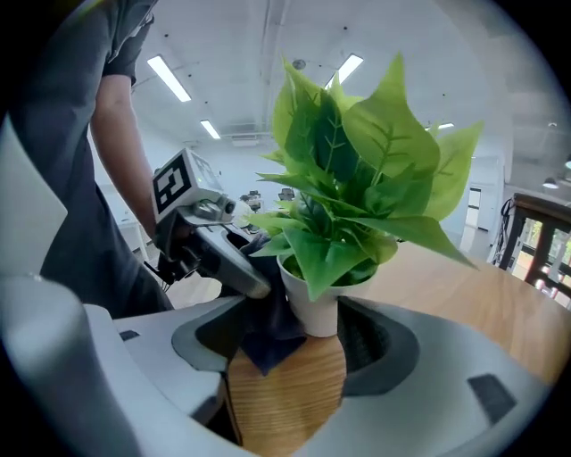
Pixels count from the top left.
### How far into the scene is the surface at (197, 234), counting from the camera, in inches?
4.8

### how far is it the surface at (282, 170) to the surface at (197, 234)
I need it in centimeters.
565.0

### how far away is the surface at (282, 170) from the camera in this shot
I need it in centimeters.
521.6

